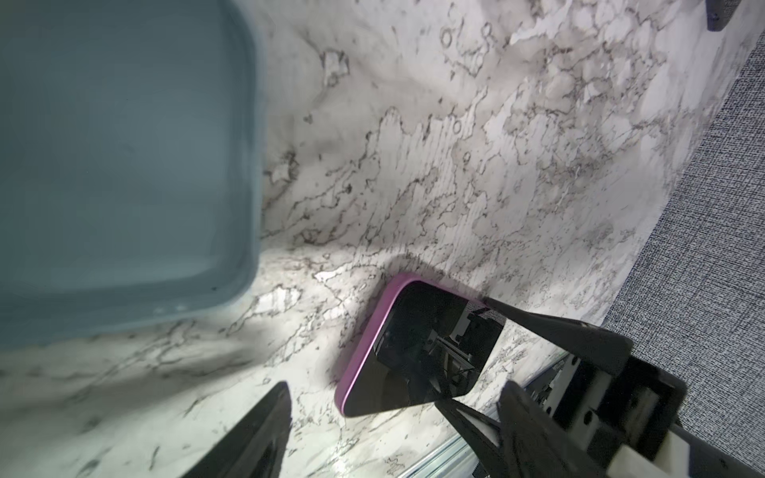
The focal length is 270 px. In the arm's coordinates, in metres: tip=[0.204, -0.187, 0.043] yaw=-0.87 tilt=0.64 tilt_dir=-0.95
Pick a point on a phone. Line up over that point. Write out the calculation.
Phone: at (431, 332)
Where the gripper would land: (338, 329)
Gap right in the picture: about 0.049 m
Gap up in the picture: about -0.024 m
Picture right, in the arm's axes = (cos(yaw), sin(yaw)) = (cos(-0.87), sin(-0.87)) = (0.645, -0.764)
Picture up, in the arm's axes = (-sin(yaw), cos(yaw)) = (0.764, 0.645)
Move = gap right * picture right + gap up * picture up = 0.049 * (0.645, -0.764) + (-0.024) * (0.764, 0.645) = (0.013, -0.053) m
New position = tip + move = (0.204, -0.187) + (0.013, -0.053) = (0.217, -0.240) m
Distance to move = sqrt(0.013^2 + (-0.053)^2) = 0.055 m
Lined up already (within 0.02 m)? 0.055 >= 0.02, so no
